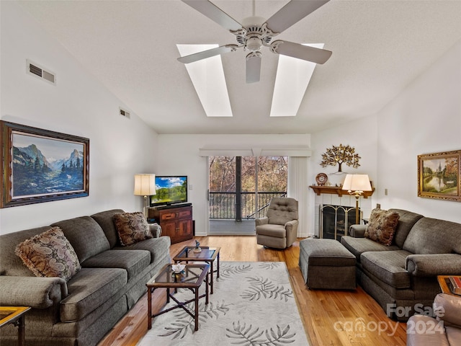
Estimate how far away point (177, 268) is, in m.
2.598
